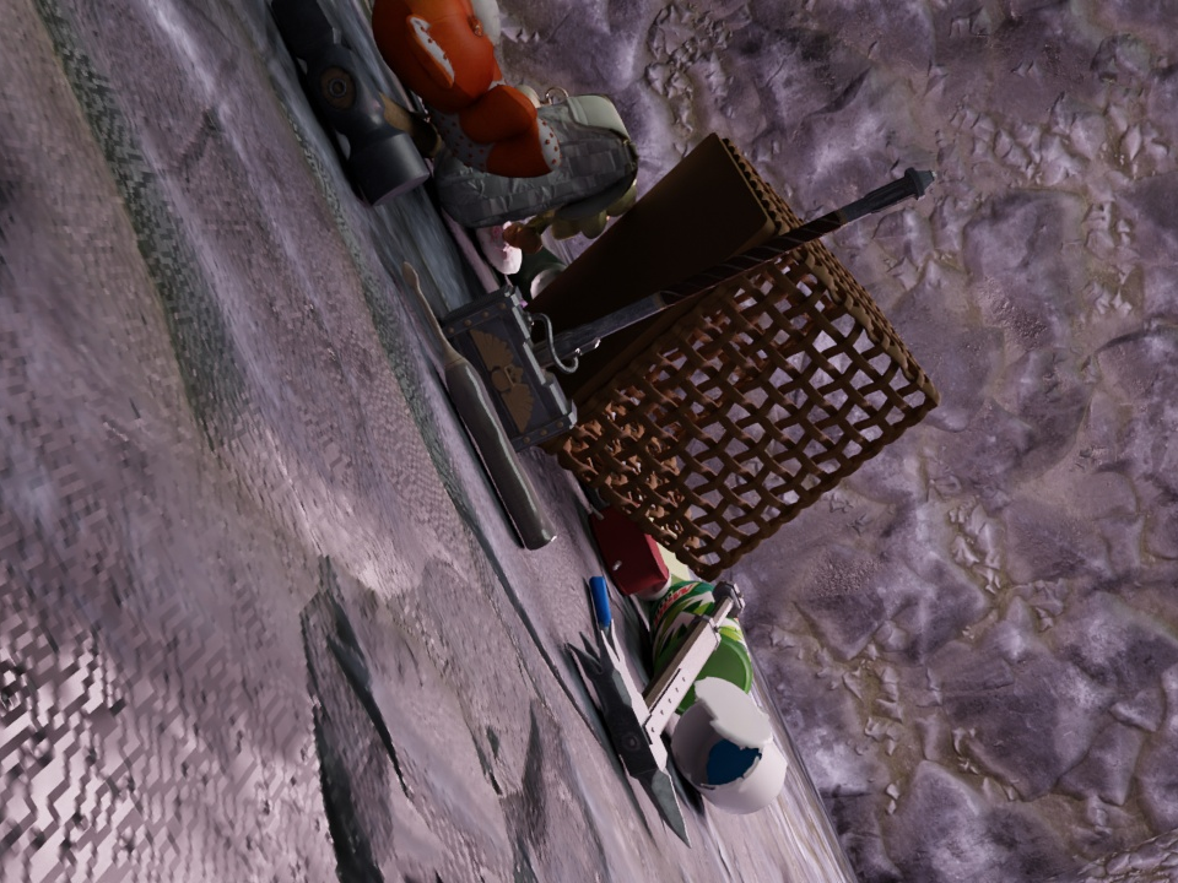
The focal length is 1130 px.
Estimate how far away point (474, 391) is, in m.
0.652
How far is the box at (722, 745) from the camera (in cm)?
88.7
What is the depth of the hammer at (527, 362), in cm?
71.9
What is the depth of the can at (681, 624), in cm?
100.8
